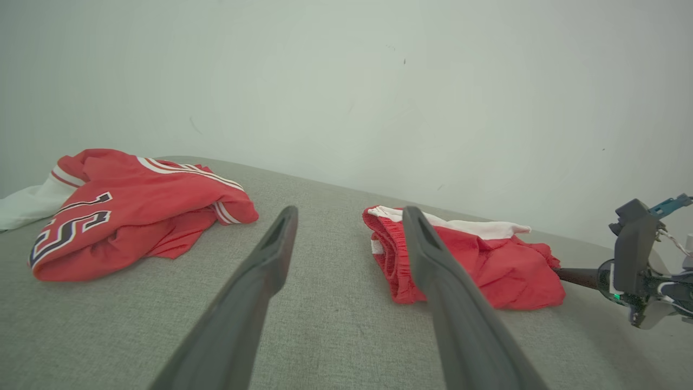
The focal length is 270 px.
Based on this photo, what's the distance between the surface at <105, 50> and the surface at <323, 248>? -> About 0.57 m.
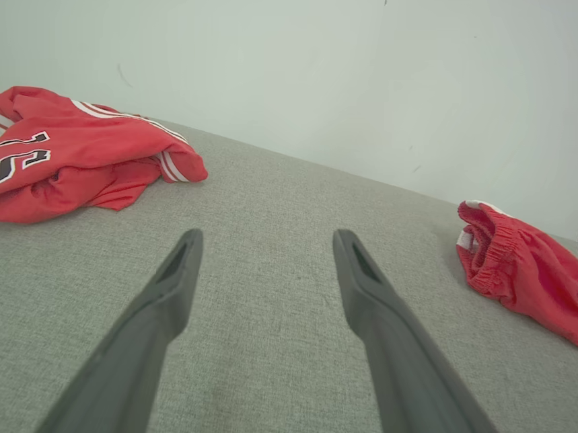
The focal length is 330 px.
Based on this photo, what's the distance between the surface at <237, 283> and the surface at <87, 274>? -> About 0.10 m.
